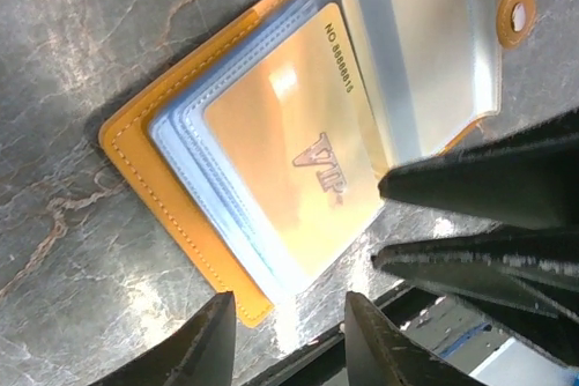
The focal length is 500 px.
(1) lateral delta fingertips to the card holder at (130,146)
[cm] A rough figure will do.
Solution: 4 cm to the left.
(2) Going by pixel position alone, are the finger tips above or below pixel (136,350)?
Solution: In the 2D image, the finger tips are above pixel (136,350).
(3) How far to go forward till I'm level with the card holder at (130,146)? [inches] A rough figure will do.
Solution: The card holder at (130,146) is 1 in ahead.
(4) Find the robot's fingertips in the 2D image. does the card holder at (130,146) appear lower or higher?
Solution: The card holder at (130,146) is higher in the 2D image.
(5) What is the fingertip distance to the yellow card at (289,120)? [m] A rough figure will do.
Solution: approx 0.06 m
